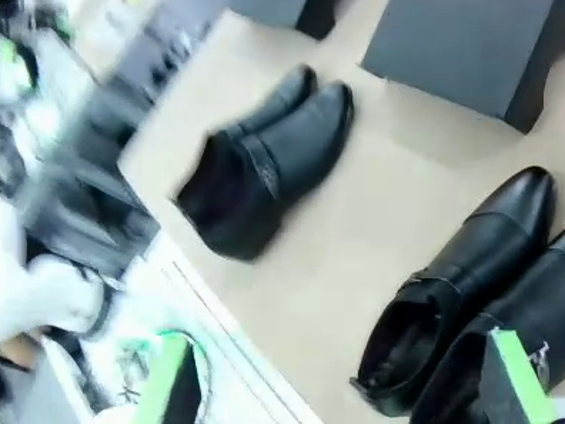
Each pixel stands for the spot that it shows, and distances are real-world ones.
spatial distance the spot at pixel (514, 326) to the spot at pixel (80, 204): 215.1 cm
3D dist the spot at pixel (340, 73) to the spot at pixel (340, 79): 1.1 cm
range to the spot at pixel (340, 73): 72.2 cm
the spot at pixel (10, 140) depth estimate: 208.0 cm
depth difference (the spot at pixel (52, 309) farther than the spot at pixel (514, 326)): 44.7 cm
